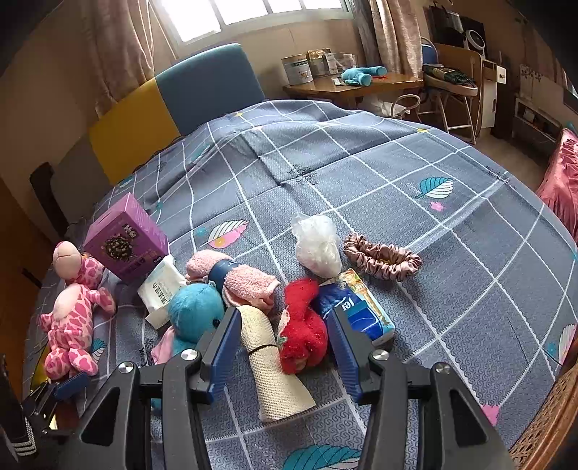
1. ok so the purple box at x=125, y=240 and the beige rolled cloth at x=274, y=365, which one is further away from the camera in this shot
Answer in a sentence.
Of the pair the purple box at x=125, y=240 and the beige rolled cloth at x=274, y=365, the one farther out is the purple box.
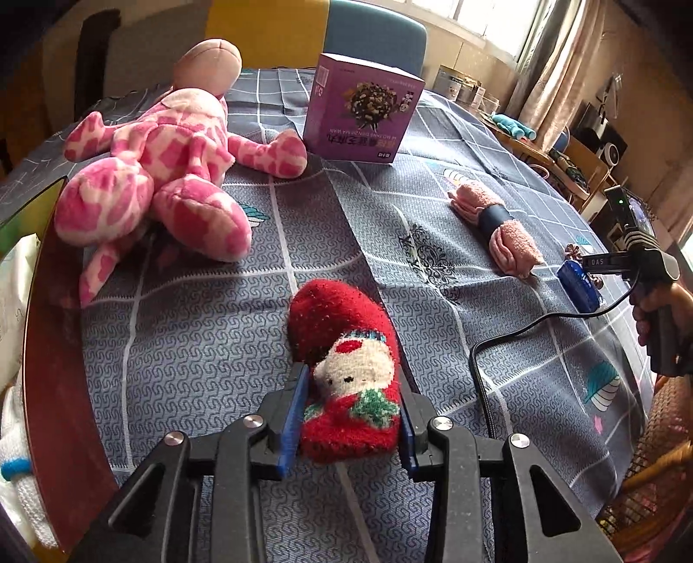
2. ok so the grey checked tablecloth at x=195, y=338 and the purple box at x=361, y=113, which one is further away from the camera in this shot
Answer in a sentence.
Of the pair the grey checked tablecloth at x=195, y=338 and the purple box at x=361, y=113, the one farther out is the purple box.
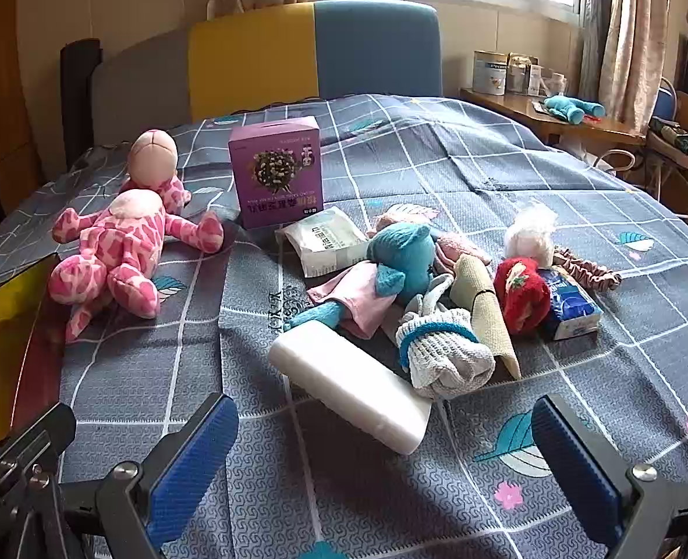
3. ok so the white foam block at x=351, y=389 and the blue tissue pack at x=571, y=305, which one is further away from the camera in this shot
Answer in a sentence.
Of the pair the white foam block at x=351, y=389 and the blue tissue pack at x=571, y=305, the one farther out is the blue tissue pack.
